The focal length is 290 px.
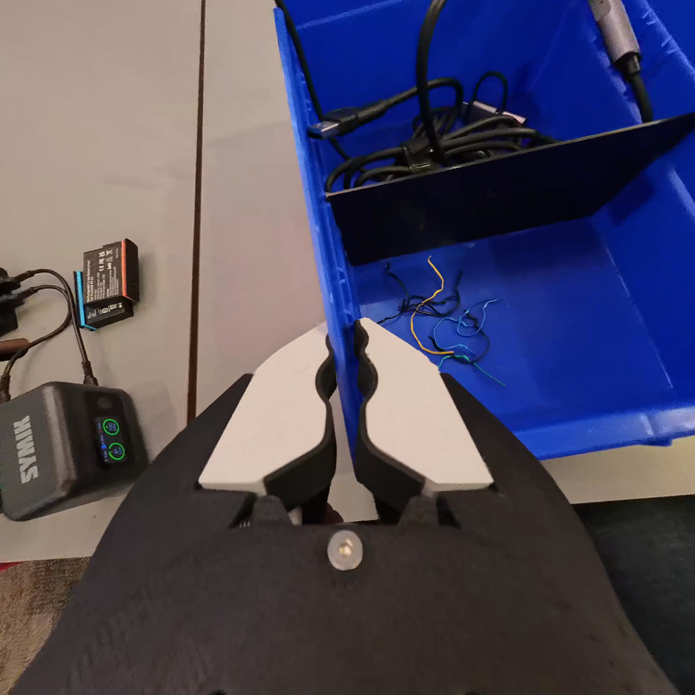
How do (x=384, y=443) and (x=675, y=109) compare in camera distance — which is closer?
(x=384, y=443)

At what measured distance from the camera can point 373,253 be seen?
0.696 ft

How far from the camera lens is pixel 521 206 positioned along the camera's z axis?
189 millimetres

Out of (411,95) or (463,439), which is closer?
(463,439)

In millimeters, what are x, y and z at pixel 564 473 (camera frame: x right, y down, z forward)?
(135, 78, 181)

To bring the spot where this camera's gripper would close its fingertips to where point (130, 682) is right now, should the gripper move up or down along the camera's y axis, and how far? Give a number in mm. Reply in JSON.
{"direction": "down", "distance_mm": 53}

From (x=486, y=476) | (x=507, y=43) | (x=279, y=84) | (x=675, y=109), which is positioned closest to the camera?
(x=486, y=476)

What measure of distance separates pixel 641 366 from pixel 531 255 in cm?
10.0

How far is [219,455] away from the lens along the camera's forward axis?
0.225 ft

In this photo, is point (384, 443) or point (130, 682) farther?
point (384, 443)

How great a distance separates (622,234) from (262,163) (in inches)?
11.46

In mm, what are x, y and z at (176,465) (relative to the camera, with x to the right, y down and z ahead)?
(-39, 27, 67)

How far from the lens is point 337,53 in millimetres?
209

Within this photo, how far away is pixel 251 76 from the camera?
11.77 inches

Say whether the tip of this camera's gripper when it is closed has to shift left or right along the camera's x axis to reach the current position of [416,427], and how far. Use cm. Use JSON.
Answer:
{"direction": "right", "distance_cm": 1.8}

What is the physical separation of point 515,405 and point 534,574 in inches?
6.58

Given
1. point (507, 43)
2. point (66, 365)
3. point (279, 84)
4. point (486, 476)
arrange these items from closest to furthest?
point (486, 476) → point (507, 43) → point (66, 365) → point (279, 84)

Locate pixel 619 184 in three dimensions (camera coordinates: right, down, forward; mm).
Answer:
(171, -103, 184)

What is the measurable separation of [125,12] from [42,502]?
53.2cm

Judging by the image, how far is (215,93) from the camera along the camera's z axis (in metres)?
0.299

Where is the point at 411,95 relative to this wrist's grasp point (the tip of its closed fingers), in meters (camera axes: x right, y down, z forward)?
(0.039, -0.144, 0.036)

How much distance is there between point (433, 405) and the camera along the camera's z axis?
8.2cm

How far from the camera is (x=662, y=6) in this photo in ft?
0.516

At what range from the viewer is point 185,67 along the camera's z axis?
320mm

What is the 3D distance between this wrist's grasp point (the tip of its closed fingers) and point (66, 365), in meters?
0.268

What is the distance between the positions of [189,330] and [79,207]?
19.0cm

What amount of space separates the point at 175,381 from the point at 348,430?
0.183 meters
